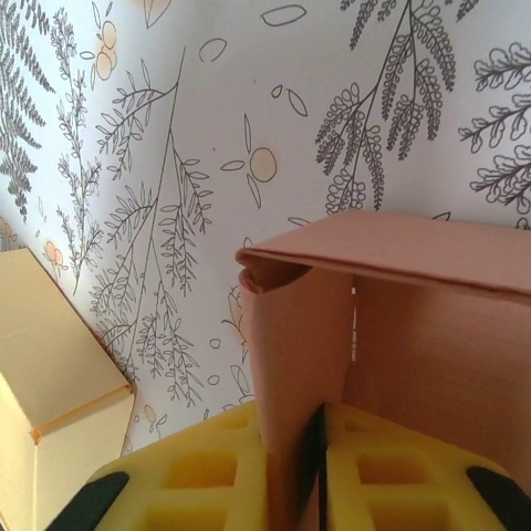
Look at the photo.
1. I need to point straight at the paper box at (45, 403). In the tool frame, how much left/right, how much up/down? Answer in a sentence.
Move the gripper 99 mm left and 51 mm down.
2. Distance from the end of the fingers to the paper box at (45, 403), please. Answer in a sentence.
I'd put it at 126 mm.
